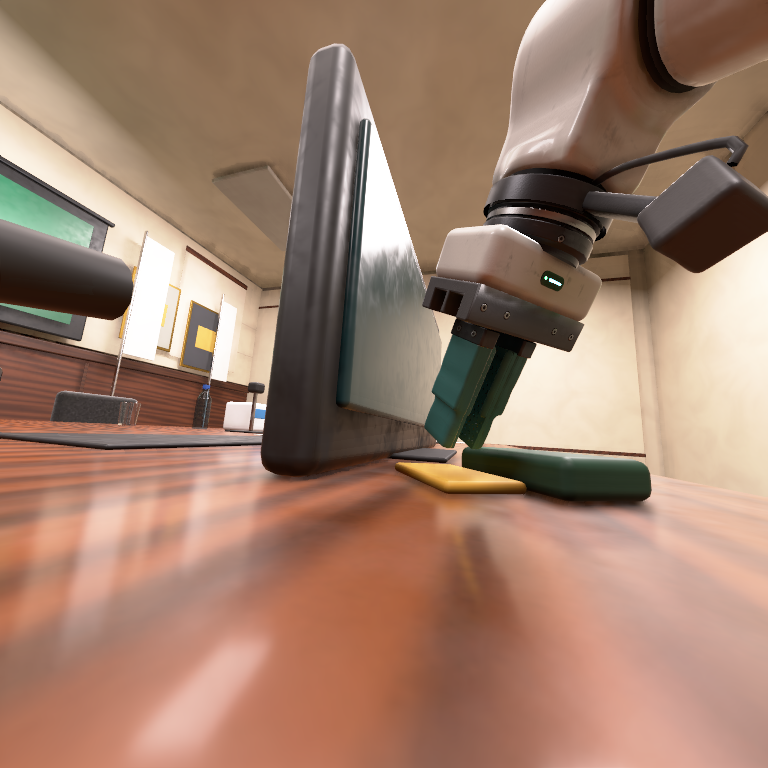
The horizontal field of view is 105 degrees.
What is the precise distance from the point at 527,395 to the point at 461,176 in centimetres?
258.1

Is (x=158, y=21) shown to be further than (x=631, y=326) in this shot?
No

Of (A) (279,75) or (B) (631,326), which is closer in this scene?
(A) (279,75)

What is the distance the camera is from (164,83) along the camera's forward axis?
2.22 metres

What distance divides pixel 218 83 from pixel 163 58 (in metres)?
0.34

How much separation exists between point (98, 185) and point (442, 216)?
11.865 ft

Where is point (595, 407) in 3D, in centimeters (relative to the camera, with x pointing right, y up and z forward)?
(253.3, -28.1, 352.1)

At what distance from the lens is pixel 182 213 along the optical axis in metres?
3.60

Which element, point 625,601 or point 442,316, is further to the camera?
point 442,316

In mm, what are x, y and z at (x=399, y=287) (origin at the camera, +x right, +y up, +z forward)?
(19, 120, 366)

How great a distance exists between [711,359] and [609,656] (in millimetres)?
3928

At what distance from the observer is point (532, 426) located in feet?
12.07

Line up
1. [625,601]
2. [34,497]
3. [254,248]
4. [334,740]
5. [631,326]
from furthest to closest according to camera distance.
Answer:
[254,248] > [631,326] > [34,497] > [625,601] > [334,740]

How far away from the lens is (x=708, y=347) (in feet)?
8.83

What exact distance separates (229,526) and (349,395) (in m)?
0.13

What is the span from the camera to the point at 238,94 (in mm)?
2267

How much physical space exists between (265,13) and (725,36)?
9.468 feet

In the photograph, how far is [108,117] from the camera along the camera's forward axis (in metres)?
2.50

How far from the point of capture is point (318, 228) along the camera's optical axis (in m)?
0.22

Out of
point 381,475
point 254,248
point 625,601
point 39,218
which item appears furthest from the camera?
point 254,248

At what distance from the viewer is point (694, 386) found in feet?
9.38

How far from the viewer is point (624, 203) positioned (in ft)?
0.40

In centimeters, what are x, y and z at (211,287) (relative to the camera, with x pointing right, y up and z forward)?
(-250.8, 140.3, 427.5)
